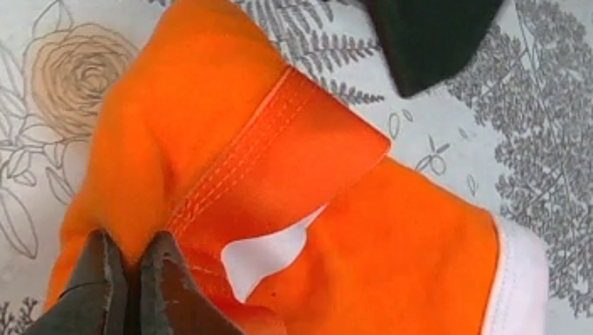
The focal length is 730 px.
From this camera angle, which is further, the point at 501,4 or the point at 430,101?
the point at 430,101

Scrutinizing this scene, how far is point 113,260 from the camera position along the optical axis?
12.2 cm

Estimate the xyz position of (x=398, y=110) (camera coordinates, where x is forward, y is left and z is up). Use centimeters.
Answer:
(26.8, -3.4, 2.0)

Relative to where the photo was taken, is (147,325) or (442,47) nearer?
(147,325)

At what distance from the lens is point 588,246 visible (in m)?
0.29

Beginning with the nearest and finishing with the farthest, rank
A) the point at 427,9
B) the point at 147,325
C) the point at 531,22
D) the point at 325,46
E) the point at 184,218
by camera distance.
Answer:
the point at 147,325 → the point at 427,9 → the point at 184,218 → the point at 325,46 → the point at 531,22

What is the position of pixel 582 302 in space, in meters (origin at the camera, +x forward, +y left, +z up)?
(0.284, -0.098, -0.048)

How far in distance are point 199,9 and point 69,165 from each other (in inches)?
2.52

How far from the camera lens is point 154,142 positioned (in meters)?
0.14

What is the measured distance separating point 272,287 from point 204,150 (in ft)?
0.17

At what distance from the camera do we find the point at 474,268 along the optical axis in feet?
0.69

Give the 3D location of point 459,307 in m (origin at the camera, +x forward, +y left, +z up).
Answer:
(0.204, -0.041, -0.036)

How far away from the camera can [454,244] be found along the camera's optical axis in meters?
0.21

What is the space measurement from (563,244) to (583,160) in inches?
1.58

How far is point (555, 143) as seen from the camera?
1.002 ft

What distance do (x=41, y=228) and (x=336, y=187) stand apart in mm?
78

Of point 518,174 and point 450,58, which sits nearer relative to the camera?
point 450,58

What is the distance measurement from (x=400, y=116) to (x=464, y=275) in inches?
3.01

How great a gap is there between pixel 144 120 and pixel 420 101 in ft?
0.49

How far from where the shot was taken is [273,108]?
0.15m

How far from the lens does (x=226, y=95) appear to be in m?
0.15

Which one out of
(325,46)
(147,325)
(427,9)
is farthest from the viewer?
(325,46)

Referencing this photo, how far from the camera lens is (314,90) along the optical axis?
16.2cm
